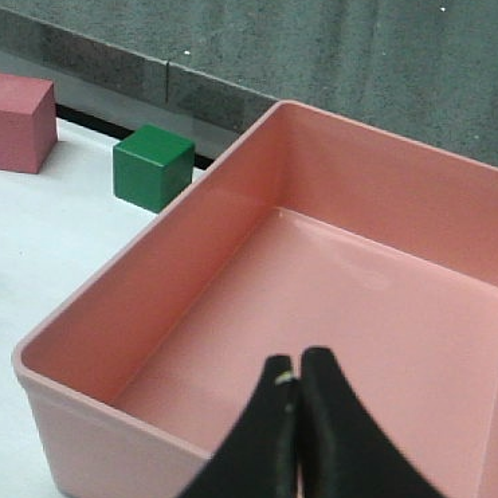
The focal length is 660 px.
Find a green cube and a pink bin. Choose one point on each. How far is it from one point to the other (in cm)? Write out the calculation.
Green cube: at (153, 163), depth ≈ 53.0 cm
Pink bin: at (380, 247), depth ≈ 56.2 cm
Difference in the image plane ≈ 19.9 cm
Depth difference = 56.2 − 53.0 = 3.2 cm
Straight-line distance = √(difference in the image plane² + depth difference²) = √(19.9² + 3.2²) = 20.2 cm
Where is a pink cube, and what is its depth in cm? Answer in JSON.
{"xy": [7, 110], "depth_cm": 53.8}
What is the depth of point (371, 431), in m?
0.085
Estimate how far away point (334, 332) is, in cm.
47.4
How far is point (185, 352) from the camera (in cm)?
43.5
